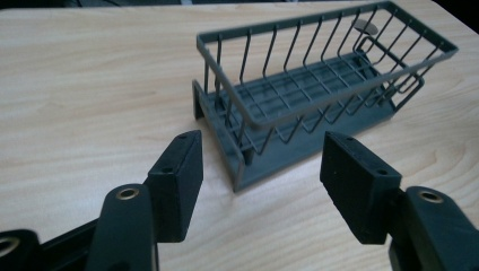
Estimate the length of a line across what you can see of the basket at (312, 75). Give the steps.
Physical size ≈ 23.3 cm
Edge pixels: (206, 118), (415, 18)
Size in the image = √((415 − 206)² + (118 − 18)²) = 232 px
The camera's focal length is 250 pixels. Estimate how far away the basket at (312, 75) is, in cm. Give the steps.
Distance = focal length × physical size / size in the image = 250 × 23.3 / 232 = 25.1 cm
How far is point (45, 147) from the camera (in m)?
0.222
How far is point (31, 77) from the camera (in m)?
0.263
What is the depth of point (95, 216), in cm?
19.7
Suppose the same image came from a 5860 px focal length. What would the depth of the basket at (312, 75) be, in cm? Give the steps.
Distance = focal length × physical size / size in the image = 5860 × 23.3 / 232 = 588.5 cm
